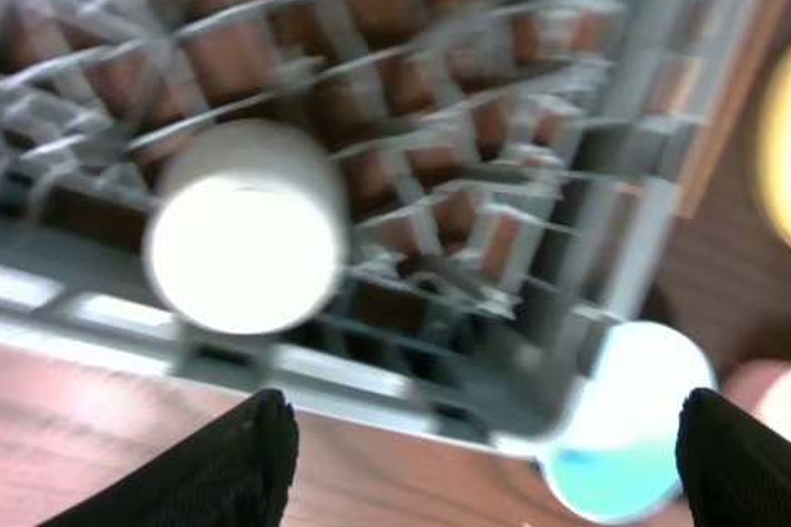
fingertip distance (the small white cup at column 246, row 236): 110 millimeters
